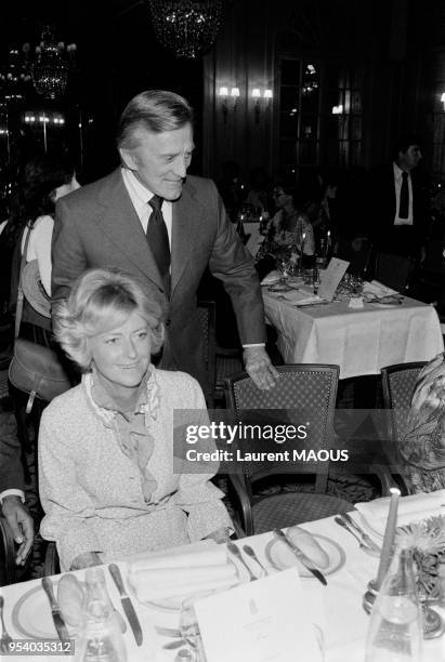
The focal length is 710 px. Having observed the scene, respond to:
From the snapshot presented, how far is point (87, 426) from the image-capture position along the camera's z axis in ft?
6.40

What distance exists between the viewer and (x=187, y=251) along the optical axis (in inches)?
103

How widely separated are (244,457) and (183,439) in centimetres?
59

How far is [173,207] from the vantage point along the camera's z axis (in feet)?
8.59

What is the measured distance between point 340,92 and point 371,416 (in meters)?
7.97

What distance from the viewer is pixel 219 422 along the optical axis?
290 cm

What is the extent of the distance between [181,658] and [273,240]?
427 centimetres

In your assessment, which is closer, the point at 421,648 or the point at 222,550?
the point at 421,648

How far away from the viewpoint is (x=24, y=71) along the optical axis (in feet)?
49.4

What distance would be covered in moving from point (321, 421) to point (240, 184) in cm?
675

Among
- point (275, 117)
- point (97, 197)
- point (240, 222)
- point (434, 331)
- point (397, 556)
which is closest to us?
point (397, 556)

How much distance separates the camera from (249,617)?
1144mm

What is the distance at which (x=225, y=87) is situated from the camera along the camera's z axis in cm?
1041

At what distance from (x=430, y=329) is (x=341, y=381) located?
80 centimetres

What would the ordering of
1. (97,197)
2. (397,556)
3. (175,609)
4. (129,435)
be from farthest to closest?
(97,197) > (129,435) > (175,609) > (397,556)

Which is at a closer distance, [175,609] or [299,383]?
[175,609]

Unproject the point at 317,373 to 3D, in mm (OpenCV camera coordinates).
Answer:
(359, 161, 2670)

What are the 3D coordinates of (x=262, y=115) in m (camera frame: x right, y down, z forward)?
(0.60, -3.24, 10.63)

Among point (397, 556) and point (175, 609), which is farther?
point (175, 609)

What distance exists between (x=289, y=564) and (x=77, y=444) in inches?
26.8

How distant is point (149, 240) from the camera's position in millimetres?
2574

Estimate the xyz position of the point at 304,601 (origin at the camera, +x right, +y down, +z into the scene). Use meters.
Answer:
(0.14, 0.46, 1.20)

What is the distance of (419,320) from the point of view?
414 cm
